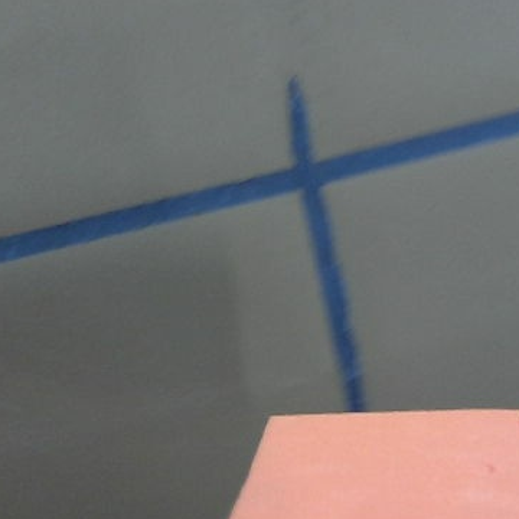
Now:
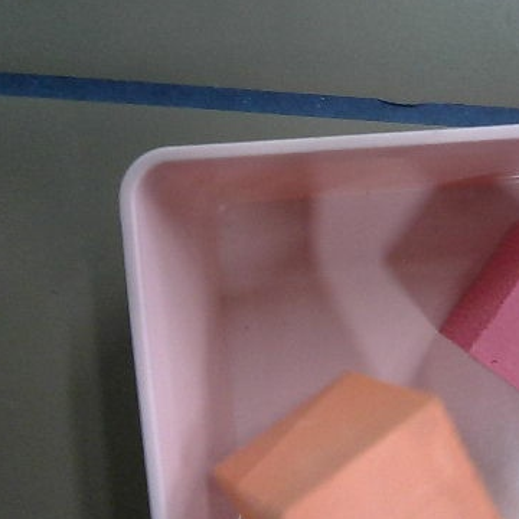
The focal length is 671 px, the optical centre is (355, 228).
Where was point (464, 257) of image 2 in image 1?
out of view
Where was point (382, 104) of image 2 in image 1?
out of view
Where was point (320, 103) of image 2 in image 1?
out of view
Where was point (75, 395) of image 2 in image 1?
out of view
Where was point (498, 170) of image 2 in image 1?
out of view
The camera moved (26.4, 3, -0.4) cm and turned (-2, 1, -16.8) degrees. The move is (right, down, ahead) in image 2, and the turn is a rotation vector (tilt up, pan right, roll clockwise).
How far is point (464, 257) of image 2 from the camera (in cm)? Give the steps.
Match in image 1: out of view, so can't triangulate
Depth by eye ≈ 30.1 cm
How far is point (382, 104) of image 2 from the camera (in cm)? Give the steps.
Match in image 1: out of view, so can't triangulate
Depth by eye ≈ 30.1 cm
